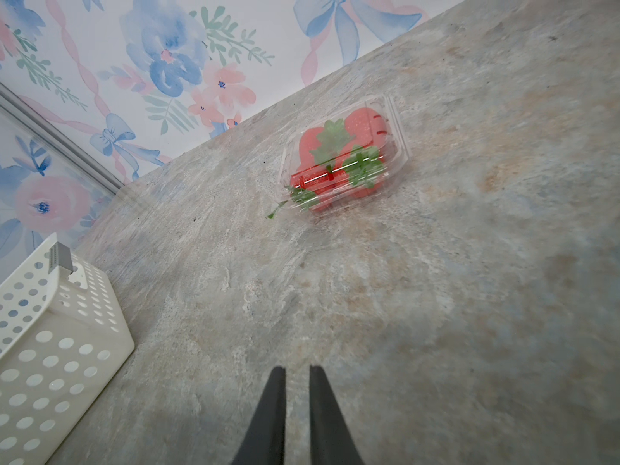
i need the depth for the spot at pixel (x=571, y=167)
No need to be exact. 6 inches
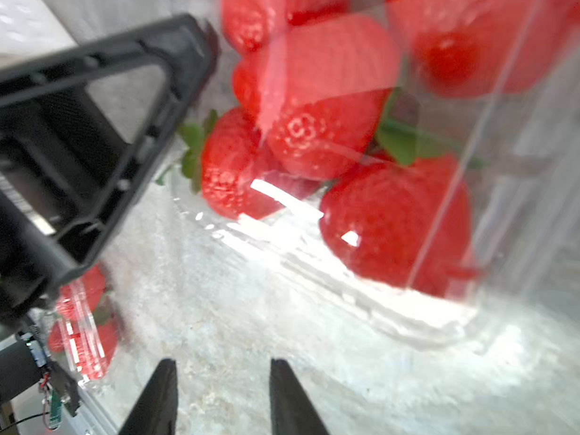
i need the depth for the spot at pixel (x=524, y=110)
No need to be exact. 4 inches
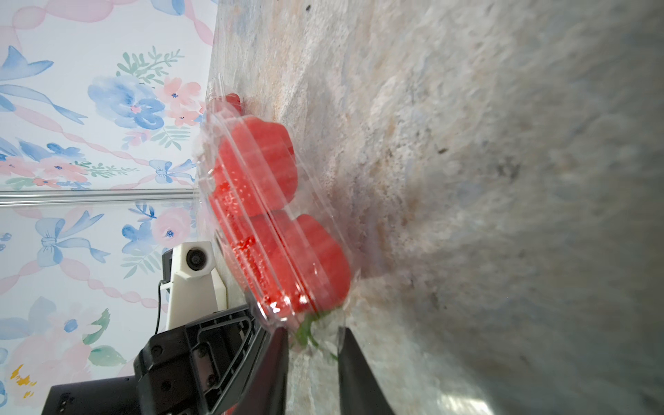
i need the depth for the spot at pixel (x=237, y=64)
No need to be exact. 12 inches
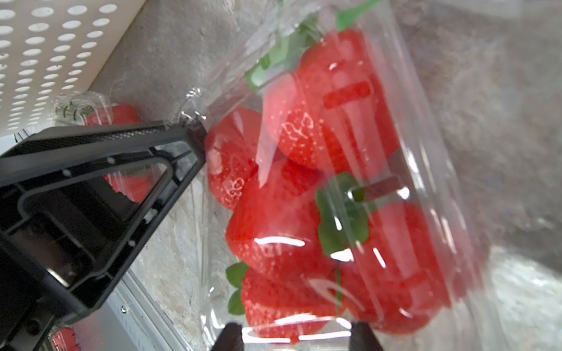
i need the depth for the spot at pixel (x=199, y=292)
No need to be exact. 11 inches
